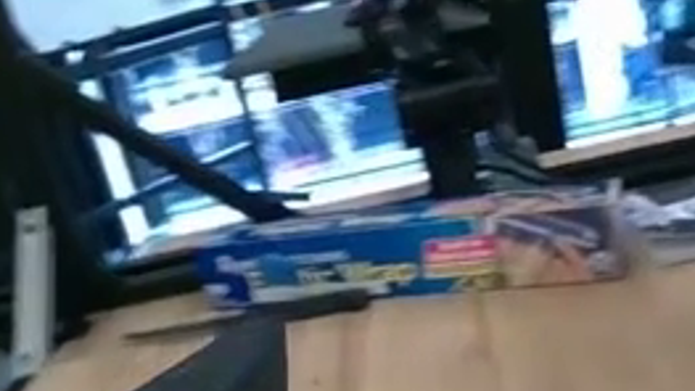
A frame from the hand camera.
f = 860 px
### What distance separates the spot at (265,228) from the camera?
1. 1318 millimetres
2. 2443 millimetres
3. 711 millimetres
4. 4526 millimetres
3. 711 millimetres

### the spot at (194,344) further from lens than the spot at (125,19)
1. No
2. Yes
1. No

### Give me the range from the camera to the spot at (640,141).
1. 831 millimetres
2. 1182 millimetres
1. 831 millimetres

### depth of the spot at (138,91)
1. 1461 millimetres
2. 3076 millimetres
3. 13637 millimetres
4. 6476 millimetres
2. 3076 millimetres

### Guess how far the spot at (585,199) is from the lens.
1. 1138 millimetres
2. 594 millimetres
2. 594 millimetres

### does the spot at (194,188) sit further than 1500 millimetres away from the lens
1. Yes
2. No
2. No

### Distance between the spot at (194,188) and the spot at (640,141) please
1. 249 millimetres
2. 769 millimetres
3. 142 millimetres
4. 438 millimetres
4. 438 millimetres

